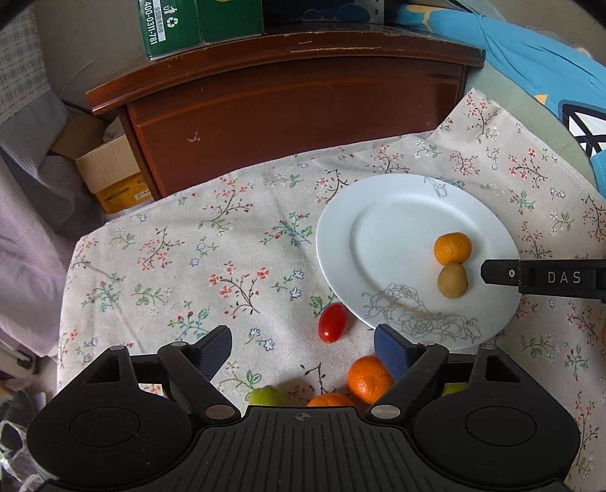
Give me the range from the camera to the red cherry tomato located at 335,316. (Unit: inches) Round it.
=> 8 in
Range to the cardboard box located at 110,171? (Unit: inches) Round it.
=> 14 in
